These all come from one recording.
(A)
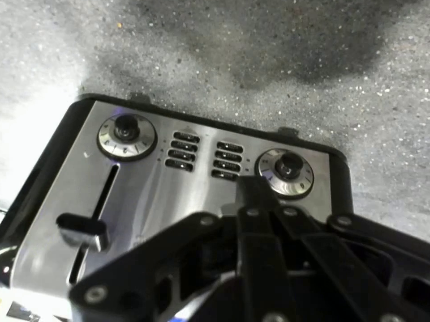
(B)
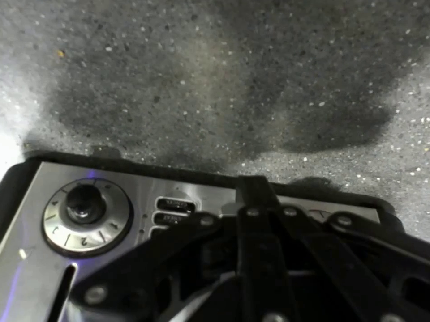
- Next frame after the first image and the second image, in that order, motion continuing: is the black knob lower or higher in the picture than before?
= lower
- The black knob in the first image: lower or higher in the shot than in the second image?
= higher
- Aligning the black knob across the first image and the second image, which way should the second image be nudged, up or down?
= up
